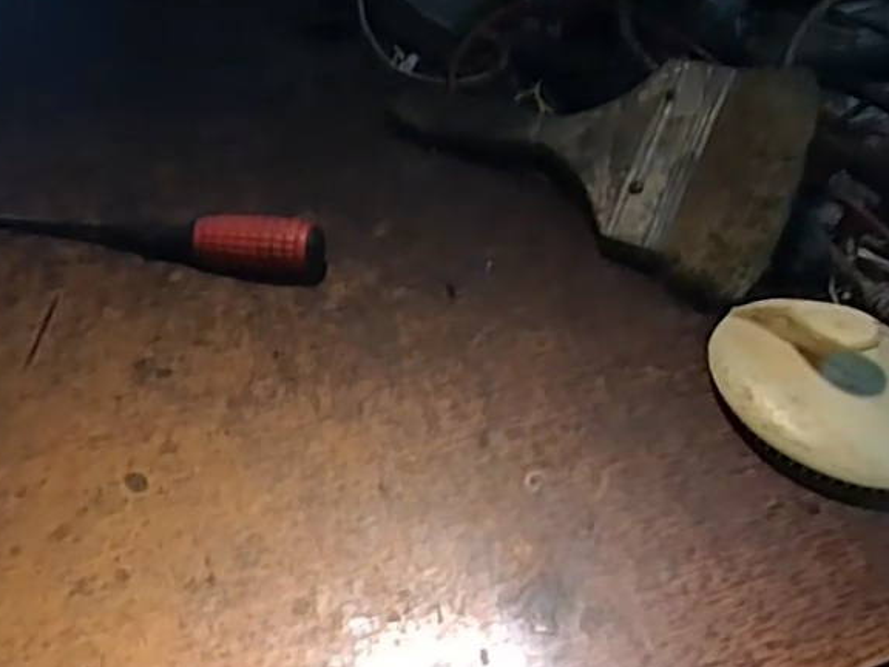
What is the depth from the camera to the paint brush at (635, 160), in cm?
43.5
